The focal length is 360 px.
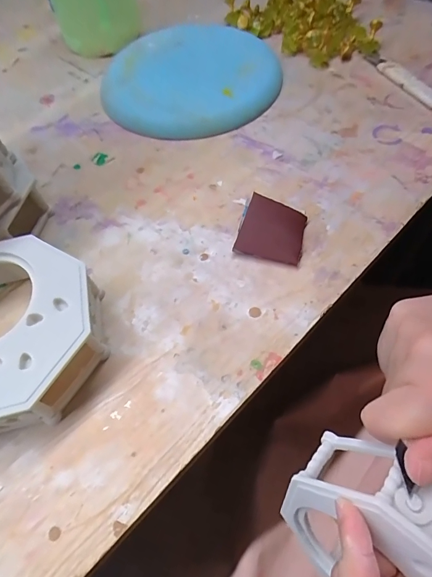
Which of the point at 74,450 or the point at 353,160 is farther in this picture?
the point at 353,160

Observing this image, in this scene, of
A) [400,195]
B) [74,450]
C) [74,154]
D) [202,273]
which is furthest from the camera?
[74,154]

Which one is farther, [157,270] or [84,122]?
[84,122]

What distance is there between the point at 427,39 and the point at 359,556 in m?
0.488

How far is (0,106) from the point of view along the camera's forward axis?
0.388m

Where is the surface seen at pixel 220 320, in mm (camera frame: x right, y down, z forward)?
(3, 21, 238)

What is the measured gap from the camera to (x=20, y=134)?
36.2 centimetres

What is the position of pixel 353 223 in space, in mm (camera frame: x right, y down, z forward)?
(104, -49, 274)

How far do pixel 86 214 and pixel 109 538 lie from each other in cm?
22.4

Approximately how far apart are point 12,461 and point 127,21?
437 mm

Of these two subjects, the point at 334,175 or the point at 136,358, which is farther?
the point at 334,175

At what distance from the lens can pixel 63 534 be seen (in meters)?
0.184

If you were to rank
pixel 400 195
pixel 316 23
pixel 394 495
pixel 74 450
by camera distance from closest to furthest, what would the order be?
pixel 394 495 → pixel 74 450 → pixel 400 195 → pixel 316 23

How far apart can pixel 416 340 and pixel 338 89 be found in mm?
297

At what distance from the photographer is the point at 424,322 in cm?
17.6

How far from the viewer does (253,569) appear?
0.886 feet

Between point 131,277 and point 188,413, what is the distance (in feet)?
0.344

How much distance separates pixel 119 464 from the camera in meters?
0.198

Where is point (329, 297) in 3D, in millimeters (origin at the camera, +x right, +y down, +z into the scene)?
(76, 6, 243)

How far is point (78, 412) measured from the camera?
21.4cm

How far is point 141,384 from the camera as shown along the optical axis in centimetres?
22.0

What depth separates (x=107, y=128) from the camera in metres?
0.352

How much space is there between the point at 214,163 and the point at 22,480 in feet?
0.867
